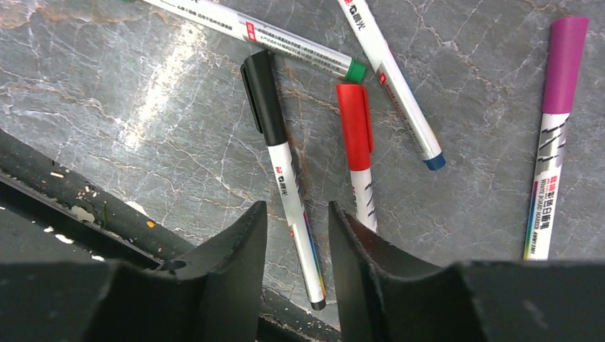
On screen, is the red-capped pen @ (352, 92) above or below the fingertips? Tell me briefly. The red-capped pen @ (352, 92) appears above the fingertips in the photo.
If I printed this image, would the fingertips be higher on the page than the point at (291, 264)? Yes.
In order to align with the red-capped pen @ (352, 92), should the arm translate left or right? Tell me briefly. Going by the photo, right.
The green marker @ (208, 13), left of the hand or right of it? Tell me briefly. Left, as far as I can tell.
